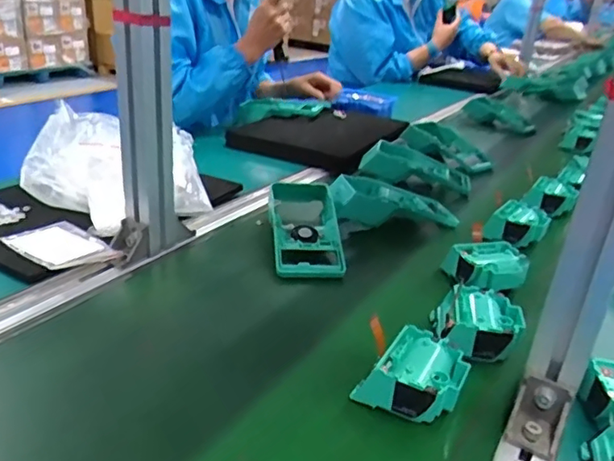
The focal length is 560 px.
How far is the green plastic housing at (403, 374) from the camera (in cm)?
45.8
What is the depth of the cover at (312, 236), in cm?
69.9
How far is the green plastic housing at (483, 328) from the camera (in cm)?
53.6
